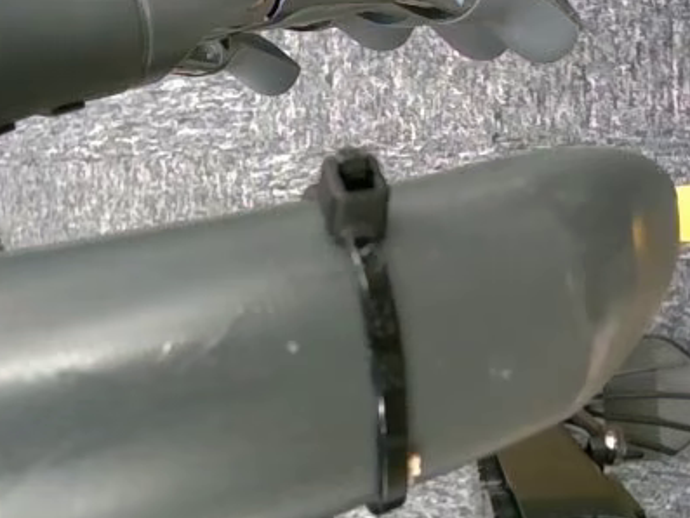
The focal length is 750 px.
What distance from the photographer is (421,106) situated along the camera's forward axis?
694mm

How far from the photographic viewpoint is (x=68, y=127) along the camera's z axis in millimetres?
925

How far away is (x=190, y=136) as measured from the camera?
0.835 meters

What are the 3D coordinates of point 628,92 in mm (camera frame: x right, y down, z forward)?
(233, -136, 600)

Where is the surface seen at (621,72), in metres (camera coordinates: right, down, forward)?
(0.228, -0.154, 0.602)

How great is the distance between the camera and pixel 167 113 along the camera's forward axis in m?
0.848

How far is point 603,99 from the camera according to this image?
0.610 metres

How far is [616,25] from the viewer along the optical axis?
0.600 meters

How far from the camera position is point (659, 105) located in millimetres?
588

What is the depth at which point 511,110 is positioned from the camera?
2.136ft

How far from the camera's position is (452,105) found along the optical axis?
0.678 metres
